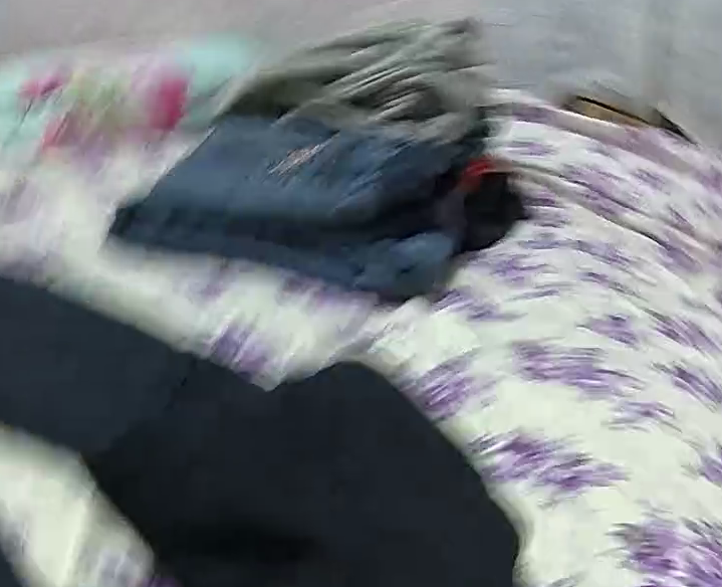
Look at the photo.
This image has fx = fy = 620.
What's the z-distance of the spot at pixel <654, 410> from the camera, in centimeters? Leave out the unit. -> 31.1
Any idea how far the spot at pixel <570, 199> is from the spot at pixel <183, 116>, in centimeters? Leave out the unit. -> 50.3
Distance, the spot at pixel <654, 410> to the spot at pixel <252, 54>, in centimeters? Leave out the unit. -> 85.2
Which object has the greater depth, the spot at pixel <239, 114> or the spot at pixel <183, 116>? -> spot at pixel <183, 116>
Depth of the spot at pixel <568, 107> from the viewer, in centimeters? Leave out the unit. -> 82.7
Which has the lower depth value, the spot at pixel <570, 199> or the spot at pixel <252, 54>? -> spot at pixel <570, 199>
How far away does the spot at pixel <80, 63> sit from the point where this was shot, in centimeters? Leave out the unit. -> 69.5
